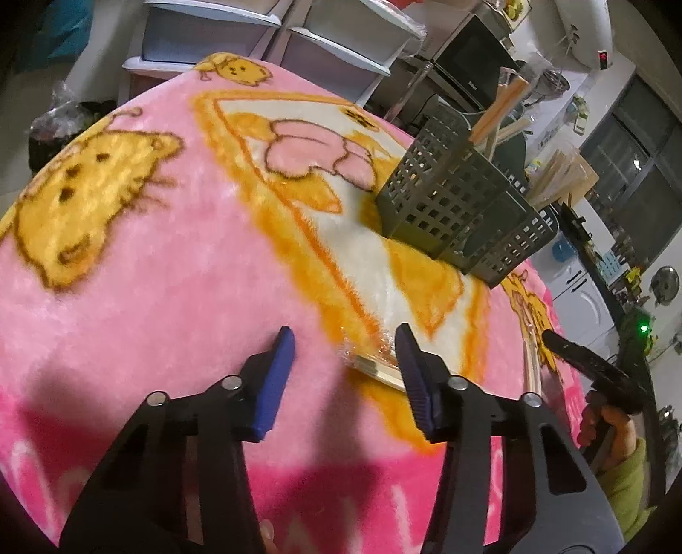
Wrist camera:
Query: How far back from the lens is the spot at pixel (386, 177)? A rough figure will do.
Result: Its depth is about 32 centimeters.
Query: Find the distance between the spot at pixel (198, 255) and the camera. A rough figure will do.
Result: It's 12 centimeters away.
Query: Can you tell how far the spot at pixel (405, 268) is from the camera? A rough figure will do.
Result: 21 centimeters.
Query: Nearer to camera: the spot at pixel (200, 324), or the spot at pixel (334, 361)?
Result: The spot at pixel (200, 324) is nearer.
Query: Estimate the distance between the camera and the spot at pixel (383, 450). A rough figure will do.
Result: The spot at pixel (383, 450) sits about 11 centimeters away.
